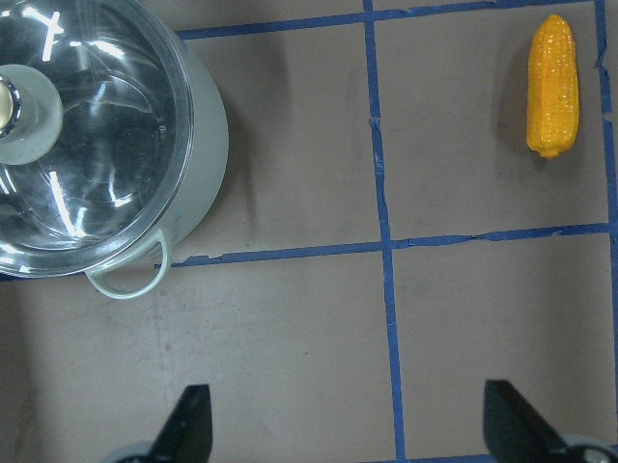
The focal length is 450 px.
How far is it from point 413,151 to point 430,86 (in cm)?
6.9

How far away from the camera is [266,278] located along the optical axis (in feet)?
1.560

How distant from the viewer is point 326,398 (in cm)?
47.9

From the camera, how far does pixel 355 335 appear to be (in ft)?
1.557

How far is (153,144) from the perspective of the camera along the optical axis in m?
0.428

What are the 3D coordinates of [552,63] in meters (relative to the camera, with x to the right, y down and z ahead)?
(0.227, -0.158, 0.424)

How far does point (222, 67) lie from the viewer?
18.36 inches

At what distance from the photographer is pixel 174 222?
1.235 feet

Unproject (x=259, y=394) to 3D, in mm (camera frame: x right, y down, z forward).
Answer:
(-60, 179, 481)

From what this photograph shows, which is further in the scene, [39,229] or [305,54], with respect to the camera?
[305,54]

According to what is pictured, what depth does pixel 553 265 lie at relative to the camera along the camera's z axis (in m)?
0.465

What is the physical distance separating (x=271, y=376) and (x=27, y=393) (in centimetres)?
27.2

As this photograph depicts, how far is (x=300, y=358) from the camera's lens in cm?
47.8

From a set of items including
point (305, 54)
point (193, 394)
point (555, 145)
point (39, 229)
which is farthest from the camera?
point (305, 54)

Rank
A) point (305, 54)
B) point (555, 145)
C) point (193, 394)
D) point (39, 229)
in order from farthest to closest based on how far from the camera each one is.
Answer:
point (305, 54) > point (555, 145) > point (39, 229) > point (193, 394)

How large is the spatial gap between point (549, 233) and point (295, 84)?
0.307 meters

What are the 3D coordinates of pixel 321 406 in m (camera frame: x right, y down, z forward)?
(0.007, 0.192, 0.479)

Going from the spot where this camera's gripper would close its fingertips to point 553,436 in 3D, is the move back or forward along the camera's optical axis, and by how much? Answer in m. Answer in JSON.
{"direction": "back", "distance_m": 0.048}

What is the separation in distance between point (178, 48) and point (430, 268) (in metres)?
0.316

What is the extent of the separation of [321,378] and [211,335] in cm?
12.6

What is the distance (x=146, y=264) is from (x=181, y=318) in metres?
0.069

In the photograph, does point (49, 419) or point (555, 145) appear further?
point (49, 419)

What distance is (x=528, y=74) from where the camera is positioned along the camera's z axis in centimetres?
45.0

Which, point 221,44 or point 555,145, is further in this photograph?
point 221,44

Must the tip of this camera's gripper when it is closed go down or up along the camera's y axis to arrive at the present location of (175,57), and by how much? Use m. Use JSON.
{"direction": "up", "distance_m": 0.191}

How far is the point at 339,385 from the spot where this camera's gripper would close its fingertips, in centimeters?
33.6

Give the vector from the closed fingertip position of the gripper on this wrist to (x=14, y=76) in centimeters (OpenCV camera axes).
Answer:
(-21.6, -16.4, 14.3)
